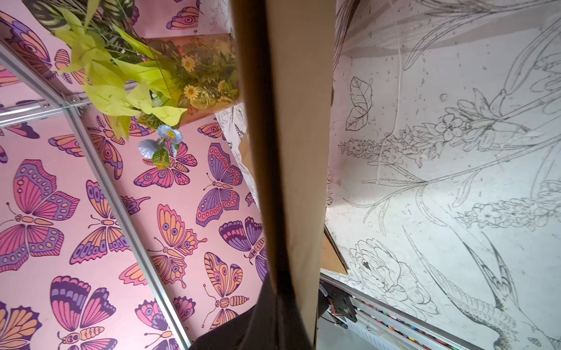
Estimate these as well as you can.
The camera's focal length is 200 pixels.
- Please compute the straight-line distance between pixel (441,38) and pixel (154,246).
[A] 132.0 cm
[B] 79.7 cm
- [B] 79.7 cm
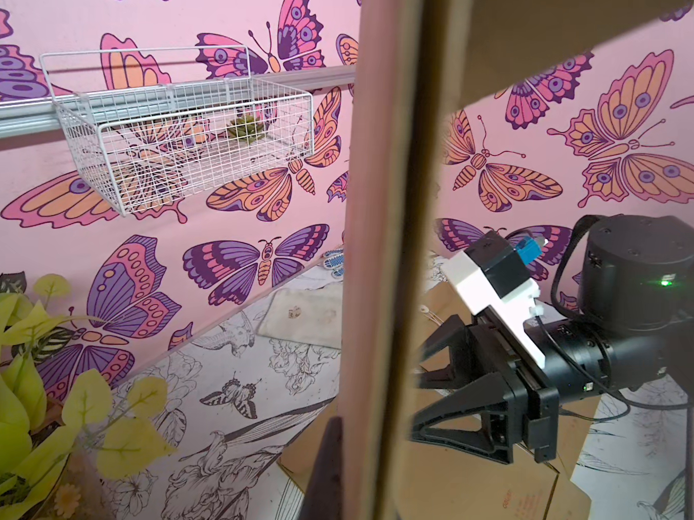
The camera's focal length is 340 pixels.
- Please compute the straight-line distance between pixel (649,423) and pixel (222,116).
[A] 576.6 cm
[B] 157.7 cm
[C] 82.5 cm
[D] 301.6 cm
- [C] 82.5 cm
